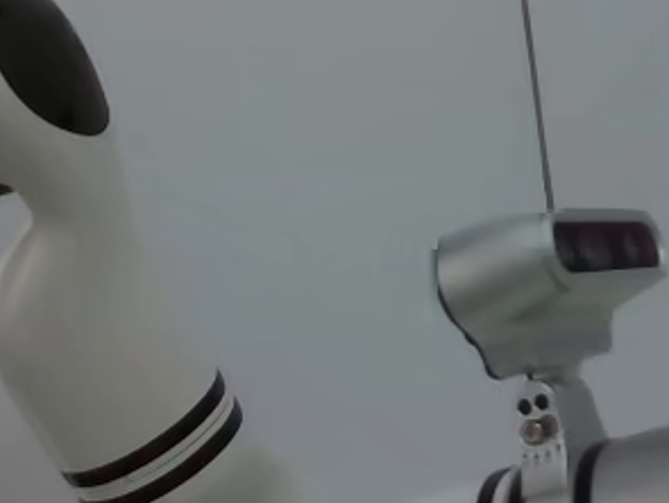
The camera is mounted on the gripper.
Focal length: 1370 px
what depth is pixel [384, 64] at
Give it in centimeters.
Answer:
about 78.2 cm
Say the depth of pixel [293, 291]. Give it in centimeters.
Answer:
about 78.3 cm
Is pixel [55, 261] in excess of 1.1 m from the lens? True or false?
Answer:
false
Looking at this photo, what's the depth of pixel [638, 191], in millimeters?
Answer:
about 786 mm
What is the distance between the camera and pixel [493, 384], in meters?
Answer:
about 0.785 m
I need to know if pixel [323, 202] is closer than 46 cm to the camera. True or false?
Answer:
false
